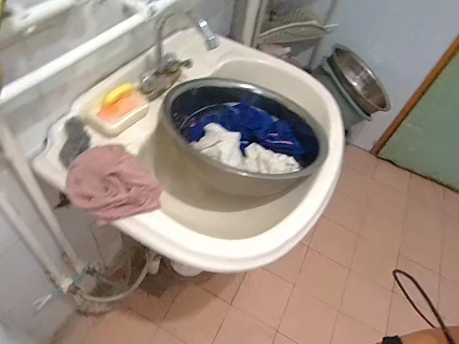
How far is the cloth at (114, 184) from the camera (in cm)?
55.2
